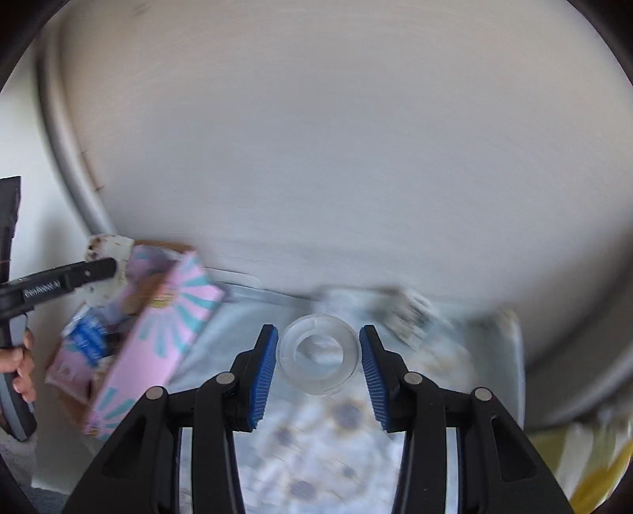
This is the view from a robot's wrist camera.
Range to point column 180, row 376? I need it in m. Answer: 0.281 m
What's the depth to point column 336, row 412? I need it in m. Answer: 0.247 m
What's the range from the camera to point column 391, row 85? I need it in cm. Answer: 13.4 cm
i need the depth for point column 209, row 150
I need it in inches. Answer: 8.1 in
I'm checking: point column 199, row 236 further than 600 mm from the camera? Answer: nope
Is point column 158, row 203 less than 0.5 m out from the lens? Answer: yep
